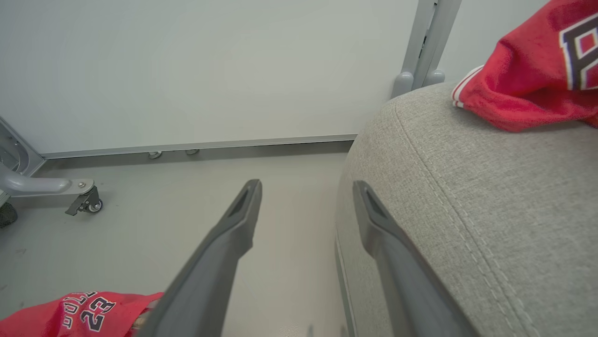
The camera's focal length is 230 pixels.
Is the surface at 443,311 nearer the camera than the surface at 507,25 is? Answer yes or no. Answer: yes
Work out whether the surface at 406,282 or the surface at 387,57 is the more distant one. Answer: the surface at 387,57
Identify the one closer to the camera: the surface at 452,240 or the surface at 144,47. Answer: the surface at 452,240
